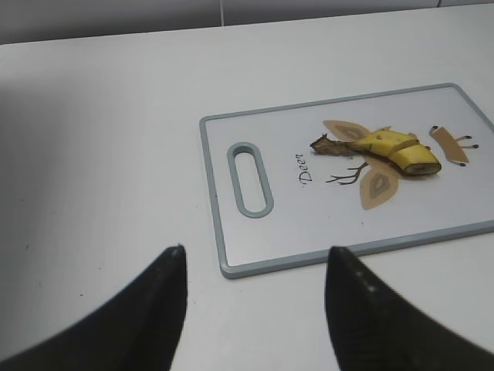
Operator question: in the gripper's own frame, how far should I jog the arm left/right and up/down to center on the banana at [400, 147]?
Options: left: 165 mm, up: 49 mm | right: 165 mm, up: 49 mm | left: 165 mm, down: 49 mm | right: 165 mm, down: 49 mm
right: 165 mm, down: 49 mm
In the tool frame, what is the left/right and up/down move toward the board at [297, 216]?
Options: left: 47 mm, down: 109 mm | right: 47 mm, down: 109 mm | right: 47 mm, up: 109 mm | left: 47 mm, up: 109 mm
right: 47 mm, down: 109 mm
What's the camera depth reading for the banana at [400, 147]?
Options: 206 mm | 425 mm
425 mm
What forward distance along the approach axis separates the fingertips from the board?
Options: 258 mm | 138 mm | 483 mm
258 mm
